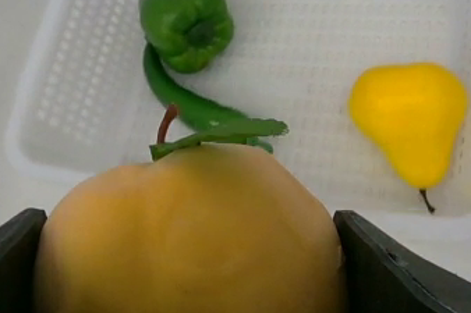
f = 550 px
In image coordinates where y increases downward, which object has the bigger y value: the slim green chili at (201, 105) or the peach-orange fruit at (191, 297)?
the peach-orange fruit
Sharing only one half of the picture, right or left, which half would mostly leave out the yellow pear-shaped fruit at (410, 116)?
left
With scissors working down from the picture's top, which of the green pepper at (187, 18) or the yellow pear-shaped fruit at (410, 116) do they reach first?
the green pepper
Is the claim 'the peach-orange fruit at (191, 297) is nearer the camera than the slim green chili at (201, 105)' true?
yes
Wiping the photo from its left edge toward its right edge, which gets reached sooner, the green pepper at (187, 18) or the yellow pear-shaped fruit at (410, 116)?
the green pepper
